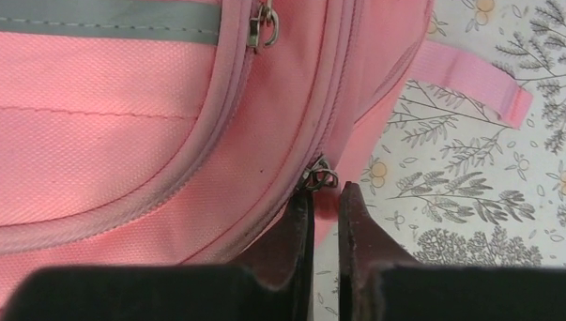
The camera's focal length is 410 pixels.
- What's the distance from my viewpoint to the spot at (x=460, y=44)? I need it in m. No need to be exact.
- 0.25 meters
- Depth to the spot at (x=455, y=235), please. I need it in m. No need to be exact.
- 0.27 meters
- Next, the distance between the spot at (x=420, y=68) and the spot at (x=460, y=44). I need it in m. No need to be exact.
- 0.03 meters
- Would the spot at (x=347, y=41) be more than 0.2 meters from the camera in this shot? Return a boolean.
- false
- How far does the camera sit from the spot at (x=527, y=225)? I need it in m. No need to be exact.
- 0.27 meters
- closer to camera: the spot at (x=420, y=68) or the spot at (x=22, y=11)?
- the spot at (x=22, y=11)
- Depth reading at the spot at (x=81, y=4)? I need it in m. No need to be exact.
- 0.10 meters
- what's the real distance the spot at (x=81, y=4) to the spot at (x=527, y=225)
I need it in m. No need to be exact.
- 0.29 meters
